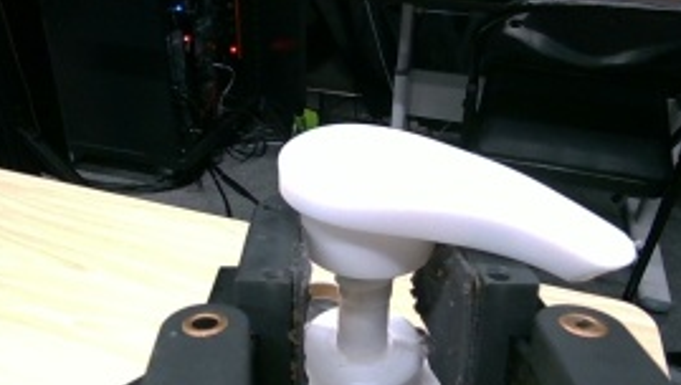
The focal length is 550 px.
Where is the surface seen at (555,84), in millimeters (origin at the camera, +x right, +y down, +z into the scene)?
(516, -259, 1352)

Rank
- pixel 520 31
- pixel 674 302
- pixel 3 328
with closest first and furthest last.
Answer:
pixel 3 328 → pixel 520 31 → pixel 674 302

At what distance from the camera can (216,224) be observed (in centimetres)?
53.0

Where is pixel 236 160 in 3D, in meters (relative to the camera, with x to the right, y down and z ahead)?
(-0.379, -0.115, 1.993)

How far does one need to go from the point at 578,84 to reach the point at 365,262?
1.409 metres

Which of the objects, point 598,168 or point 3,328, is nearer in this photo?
point 3,328

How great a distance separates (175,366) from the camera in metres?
0.060

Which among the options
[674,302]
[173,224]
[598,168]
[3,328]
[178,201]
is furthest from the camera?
[178,201]

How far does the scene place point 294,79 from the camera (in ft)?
5.517

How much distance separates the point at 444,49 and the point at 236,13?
774mm

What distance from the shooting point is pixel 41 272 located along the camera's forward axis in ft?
1.508

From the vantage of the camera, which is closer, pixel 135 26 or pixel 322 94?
pixel 135 26

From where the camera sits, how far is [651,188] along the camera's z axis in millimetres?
1106

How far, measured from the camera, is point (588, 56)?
0.978m

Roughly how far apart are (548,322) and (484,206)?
0.019m

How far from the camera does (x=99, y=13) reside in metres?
1.527

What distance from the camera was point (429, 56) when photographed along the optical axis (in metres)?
1.752

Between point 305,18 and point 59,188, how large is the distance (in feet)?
3.689

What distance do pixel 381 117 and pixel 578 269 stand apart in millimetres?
2100

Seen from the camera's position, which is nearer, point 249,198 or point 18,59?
point 18,59

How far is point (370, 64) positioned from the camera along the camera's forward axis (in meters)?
2.077

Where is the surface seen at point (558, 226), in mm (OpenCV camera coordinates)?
(32, 5, 83)

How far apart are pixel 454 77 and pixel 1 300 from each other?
141.8 centimetres
